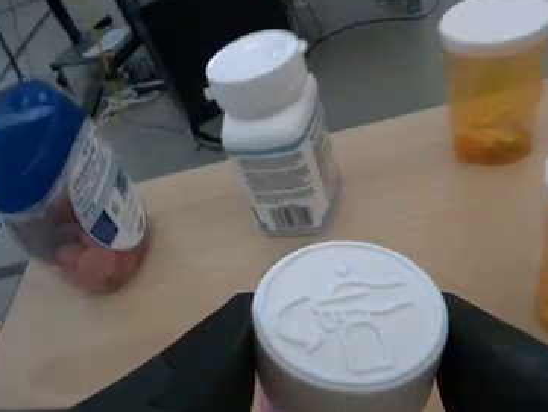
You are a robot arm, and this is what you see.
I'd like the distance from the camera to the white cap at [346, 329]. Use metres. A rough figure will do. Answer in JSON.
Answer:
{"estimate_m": 0.09}
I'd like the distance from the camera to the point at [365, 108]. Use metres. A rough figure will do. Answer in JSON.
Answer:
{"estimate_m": 2.03}
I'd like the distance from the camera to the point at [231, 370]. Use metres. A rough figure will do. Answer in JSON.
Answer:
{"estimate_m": 0.08}
